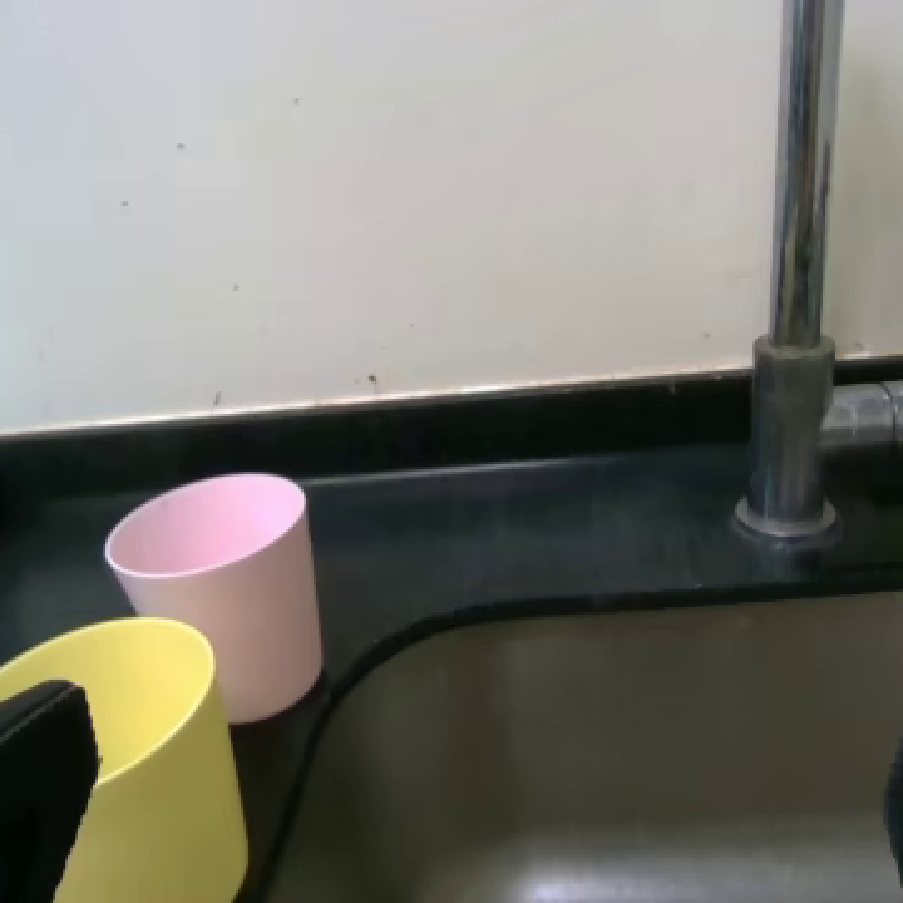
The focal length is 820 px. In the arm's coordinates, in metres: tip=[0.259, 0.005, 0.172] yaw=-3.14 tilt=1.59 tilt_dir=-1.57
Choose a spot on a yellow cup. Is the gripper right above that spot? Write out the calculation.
Yellow cup: pixel (161, 844)
Going straight down, the gripper lands: below the picture
Error right in the picture ~ -0.106 m
Error up in the picture ~ 0.074 m
Picture right, in the arm's axes = (cos(yaw), sin(yaw)) = (cos(-3.14), sin(-3.14)) = (-1.000, -0.002)
Picture up, in the arm's axes = (-sin(yaw), cos(yaw)) = (0.002, -1.000)
Move = error right * picture right + error up * picture up = -0.106 * (-1.000, -0.002) + 0.074 * (0.002, -1.000) = (0.106, -0.074) m
Goal = tip + move = (0.259, 0.005) + (0.106, -0.074) = (0.365, -0.069) m
Length of the move = sqrt(0.106**2 + (-0.074)**2) = 0.129 m
Lined up (within 0.02 m)? 0.129 >= 0.02, so no
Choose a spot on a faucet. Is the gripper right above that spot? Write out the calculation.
Faucet: pixel (808, 415)
Going straight down, the gripper lands: below the picture
Error right in the picture ~ 0.128 m
Error up in the picture ~ 0.281 m
Picture right, in the arm's axes = (cos(yaw), sin(yaw)) = (cos(-3.14), sin(-3.14)) = (-1.000, -0.002)
Picture up, in the arm's axes = (-sin(yaw), cos(yaw)) = (0.002, -1.000)
Move = error right * picture right + error up * picture up = 0.128 * (-1.000, -0.002) + 0.281 * (0.002, -1.000) = (-0.127, -0.281) m
Goal = tip + move = (0.259, 0.005) + (-0.127, -0.281) = (0.132, -0.276) m
Length of the move = sqrt((-0.127)**2 + (-0.281)**2) = 0.308 m
Lined up (within 0.02 m)? 0.308 >= 0.02, so no
